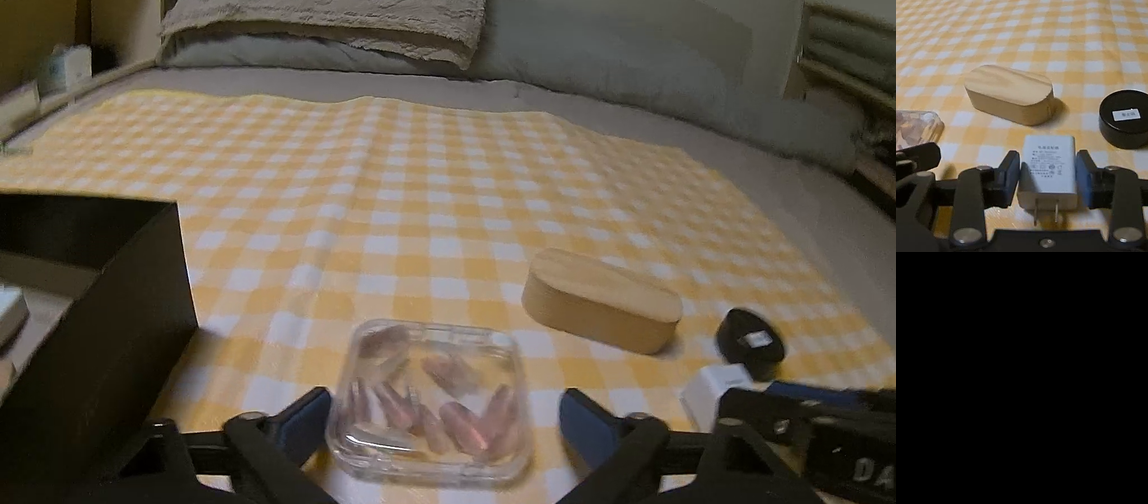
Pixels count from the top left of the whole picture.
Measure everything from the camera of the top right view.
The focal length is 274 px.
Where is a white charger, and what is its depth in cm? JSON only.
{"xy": [1049, 170], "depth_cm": 13.6}
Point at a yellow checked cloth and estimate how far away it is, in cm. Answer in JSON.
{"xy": [1081, 25], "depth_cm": 35.5}
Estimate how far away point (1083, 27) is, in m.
0.35
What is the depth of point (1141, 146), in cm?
19.3
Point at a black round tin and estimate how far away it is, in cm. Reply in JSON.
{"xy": [1130, 117], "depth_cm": 19.7}
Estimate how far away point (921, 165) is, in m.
0.16
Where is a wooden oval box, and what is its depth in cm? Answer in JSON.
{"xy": [1009, 93], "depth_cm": 22.4}
